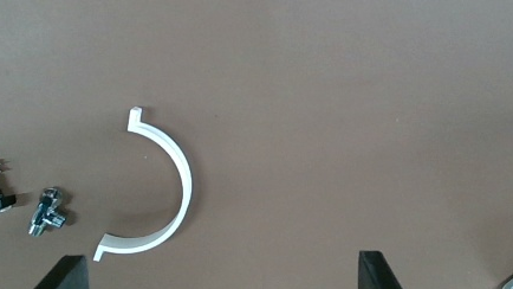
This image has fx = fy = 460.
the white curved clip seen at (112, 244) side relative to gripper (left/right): left
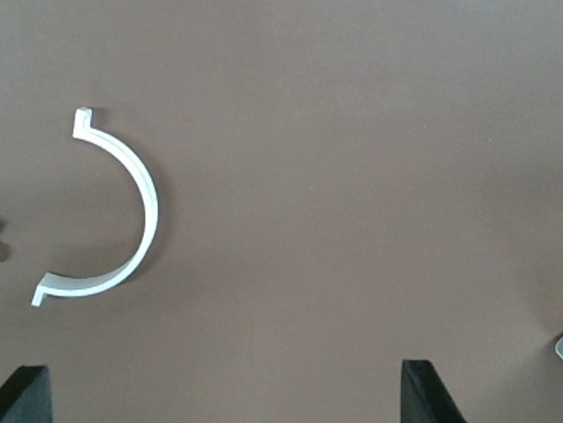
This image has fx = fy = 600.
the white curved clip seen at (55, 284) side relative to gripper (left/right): left
